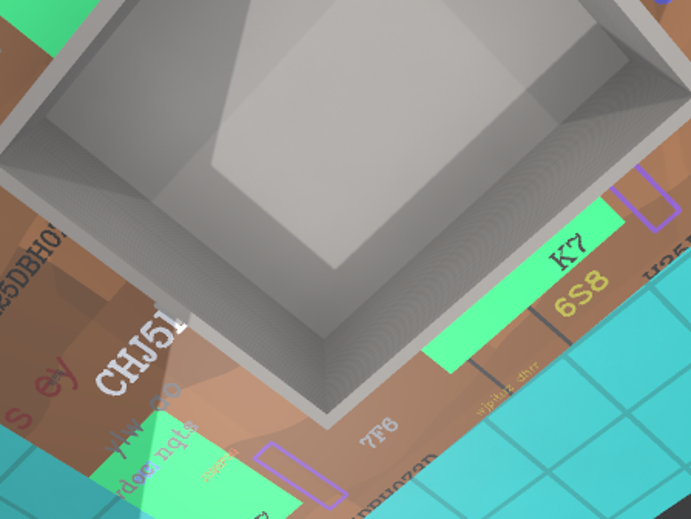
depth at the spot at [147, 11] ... 244 millimeters
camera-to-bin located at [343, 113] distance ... 262 millimeters
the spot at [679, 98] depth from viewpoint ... 221 millimeters
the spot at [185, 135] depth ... 263 millimeters
